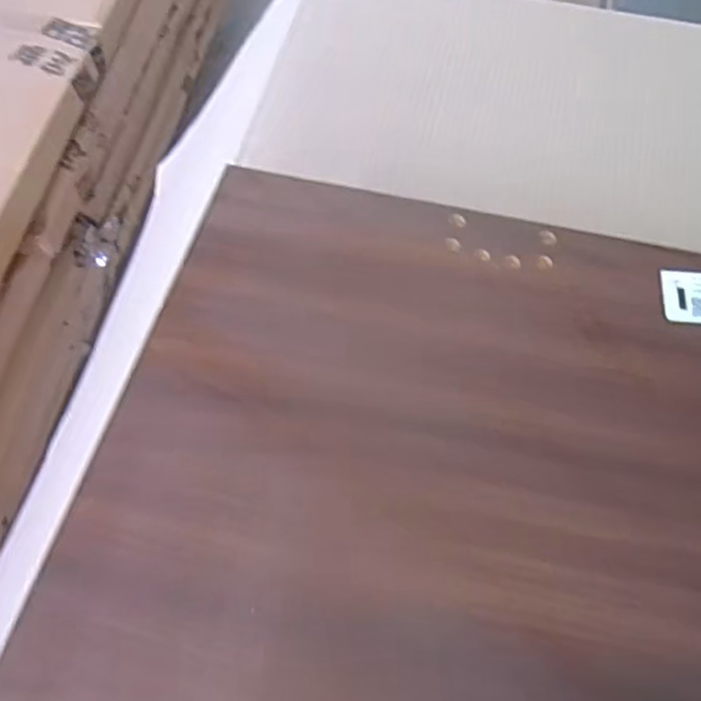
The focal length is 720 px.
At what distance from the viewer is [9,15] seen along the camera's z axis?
123.1 centimetres

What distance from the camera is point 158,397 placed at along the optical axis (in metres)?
0.466

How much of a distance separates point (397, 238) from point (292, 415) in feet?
0.494

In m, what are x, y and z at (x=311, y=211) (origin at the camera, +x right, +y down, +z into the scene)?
(-0.024, -0.102, 0.528)

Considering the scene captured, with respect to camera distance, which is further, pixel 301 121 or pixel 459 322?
pixel 301 121

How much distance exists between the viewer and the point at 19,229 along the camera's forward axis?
1140 millimetres

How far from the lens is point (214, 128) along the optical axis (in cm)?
95.9

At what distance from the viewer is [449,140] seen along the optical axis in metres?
0.774

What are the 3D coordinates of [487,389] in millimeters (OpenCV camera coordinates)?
(94, 25, 475)

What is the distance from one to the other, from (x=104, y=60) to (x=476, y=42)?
2.516ft

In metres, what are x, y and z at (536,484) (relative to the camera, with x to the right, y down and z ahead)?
(0.121, 0.085, 0.454)

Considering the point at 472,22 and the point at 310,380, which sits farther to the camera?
the point at 472,22

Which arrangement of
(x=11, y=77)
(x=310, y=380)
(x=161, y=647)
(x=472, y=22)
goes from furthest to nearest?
(x=11, y=77), (x=472, y=22), (x=310, y=380), (x=161, y=647)

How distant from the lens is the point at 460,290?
0.502 meters

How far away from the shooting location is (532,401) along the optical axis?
46.8cm

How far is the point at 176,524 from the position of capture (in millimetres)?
441

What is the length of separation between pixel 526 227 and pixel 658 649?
29.0 centimetres

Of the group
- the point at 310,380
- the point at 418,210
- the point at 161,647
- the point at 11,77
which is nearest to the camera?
the point at 161,647

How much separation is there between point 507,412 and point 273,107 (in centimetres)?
45.3

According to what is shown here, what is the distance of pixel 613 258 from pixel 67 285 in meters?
1.016

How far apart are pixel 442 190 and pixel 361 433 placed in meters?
0.414

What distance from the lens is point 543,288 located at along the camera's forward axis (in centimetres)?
49.6

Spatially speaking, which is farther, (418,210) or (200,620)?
(418,210)
